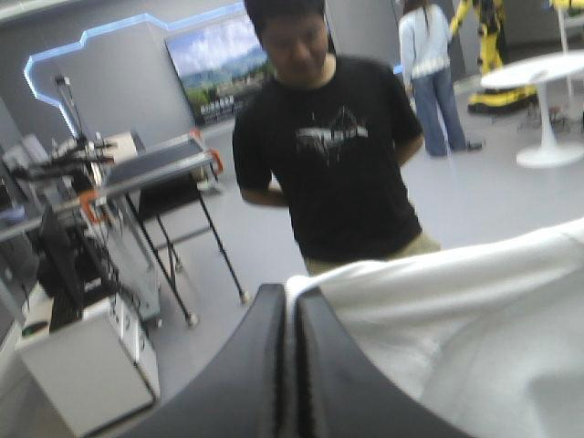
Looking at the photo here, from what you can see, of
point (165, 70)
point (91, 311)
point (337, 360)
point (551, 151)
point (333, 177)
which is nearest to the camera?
point (337, 360)

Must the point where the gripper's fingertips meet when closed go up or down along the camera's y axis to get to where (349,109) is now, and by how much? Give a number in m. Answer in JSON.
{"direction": "up", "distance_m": 0.235}

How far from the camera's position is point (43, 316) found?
2055 millimetres

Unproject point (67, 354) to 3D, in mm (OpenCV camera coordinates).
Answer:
(-933, 671, 1932)

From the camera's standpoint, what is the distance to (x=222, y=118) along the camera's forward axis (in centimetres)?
463.0

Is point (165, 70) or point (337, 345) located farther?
point (165, 70)

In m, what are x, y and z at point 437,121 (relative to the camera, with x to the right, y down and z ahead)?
(1.164, -0.584, 3.536)

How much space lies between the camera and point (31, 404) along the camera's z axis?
2.413 meters

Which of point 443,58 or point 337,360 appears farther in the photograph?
point 443,58

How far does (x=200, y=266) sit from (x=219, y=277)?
1.066ft

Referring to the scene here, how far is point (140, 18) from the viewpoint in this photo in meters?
4.389

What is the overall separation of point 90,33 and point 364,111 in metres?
4.114

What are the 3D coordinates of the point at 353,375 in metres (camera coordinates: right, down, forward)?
(0.011, 0.030, 0.075)

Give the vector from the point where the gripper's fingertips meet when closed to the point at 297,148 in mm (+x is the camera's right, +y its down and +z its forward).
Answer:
(19, -146, 950)

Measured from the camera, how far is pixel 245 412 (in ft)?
0.208

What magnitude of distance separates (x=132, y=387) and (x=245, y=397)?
2.254m

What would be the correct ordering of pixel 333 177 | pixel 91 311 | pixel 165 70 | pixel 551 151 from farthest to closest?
pixel 165 70, pixel 551 151, pixel 91 311, pixel 333 177

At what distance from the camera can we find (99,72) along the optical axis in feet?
14.591

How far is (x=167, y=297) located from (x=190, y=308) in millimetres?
292

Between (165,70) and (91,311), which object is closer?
(91,311)

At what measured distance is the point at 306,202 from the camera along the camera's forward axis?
1.156m

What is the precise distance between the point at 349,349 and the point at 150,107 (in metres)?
4.809

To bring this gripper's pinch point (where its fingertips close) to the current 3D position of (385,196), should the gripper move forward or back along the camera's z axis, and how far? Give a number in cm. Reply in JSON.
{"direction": "forward", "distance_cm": 101.9}

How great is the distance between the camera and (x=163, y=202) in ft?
7.580

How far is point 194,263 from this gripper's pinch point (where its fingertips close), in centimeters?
347.0

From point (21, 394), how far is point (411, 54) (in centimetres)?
327.8

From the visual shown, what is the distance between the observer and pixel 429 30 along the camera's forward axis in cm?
321.4
